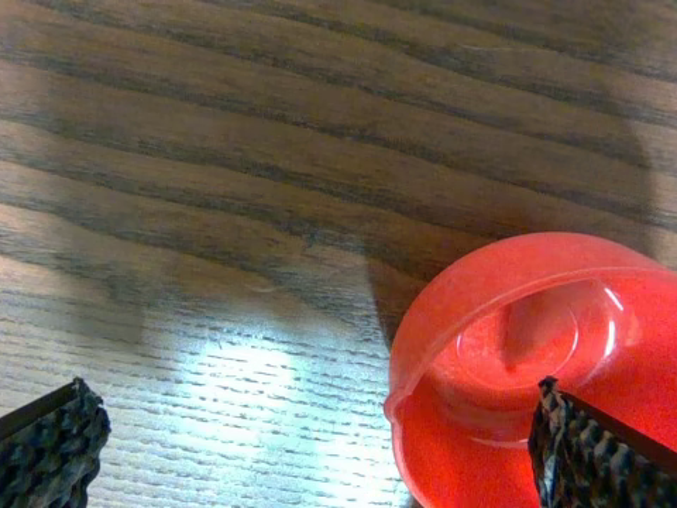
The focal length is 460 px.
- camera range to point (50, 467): 3.1 inches
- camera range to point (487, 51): 3.8 inches
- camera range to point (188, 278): 4.2 inches
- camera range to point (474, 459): 4.2 inches
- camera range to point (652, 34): 3.8 inches
